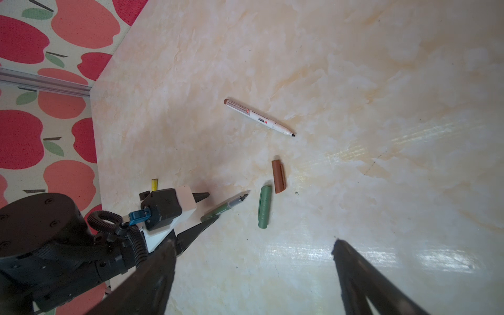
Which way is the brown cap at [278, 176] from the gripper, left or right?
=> right
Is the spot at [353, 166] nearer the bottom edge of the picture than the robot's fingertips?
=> no
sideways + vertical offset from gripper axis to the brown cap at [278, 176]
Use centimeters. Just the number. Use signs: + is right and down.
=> 3.5, 4.9
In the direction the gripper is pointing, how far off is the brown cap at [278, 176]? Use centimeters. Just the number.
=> 13.4
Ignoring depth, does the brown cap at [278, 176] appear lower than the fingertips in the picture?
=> no
